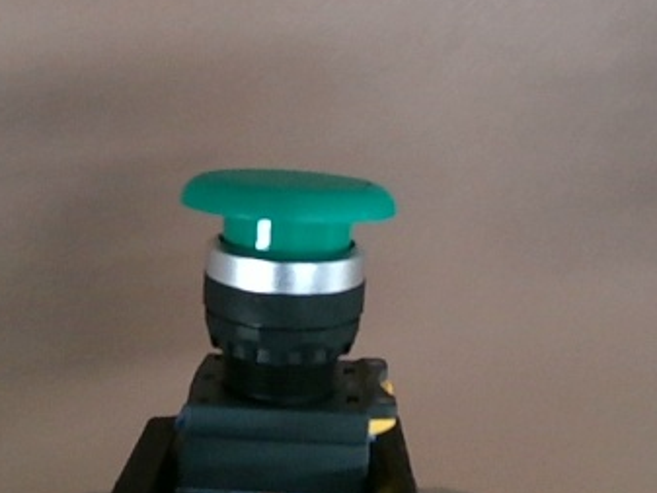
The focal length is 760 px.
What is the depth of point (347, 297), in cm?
13.8
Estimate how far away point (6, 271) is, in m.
0.31
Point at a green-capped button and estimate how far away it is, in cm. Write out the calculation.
Position in the image: (281, 215)
Endpoints: (221, 215), (392, 215)
Span in the image = 392 - 221 = 171 px
True span: about 3.1 cm
Distance from the camera = focal length * true span / span in the image = 760 * 3.1 / 171 = 13.8 cm
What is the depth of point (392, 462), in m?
0.14
